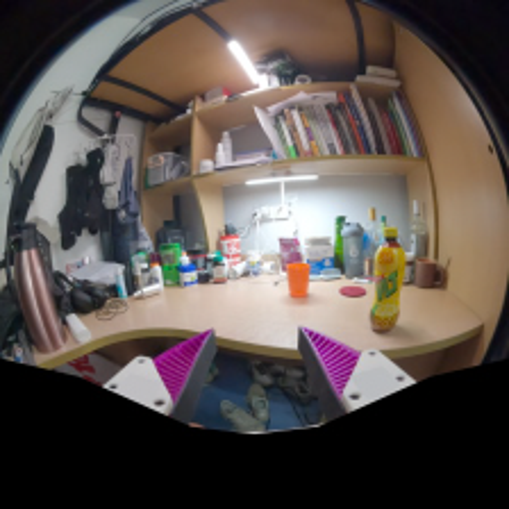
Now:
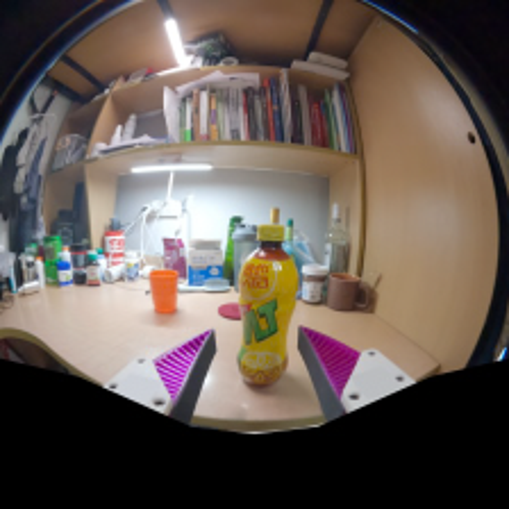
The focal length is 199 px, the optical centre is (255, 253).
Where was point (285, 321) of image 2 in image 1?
[400, 286]
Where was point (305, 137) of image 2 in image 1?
[385, 146]
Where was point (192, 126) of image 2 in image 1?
[293, 142]
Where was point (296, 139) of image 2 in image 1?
[379, 149]
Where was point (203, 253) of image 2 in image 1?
[318, 248]
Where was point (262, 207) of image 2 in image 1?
[356, 205]
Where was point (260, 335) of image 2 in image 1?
[388, 293]
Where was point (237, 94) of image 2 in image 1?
[321, 110]
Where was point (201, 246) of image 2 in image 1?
[315, 243]
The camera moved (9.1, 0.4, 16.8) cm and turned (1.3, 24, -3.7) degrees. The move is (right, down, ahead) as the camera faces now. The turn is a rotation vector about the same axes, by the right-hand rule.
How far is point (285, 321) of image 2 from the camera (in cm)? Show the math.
In image 1: (400, 286)
Lens distortion: too large to triangulate
Estimated depth ≈ 20.7 cm
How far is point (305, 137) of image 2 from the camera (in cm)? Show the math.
In image 1: (385, 146)
Lens distortion: too large to triangulate
Estimated depth ≈ 52.4 cm
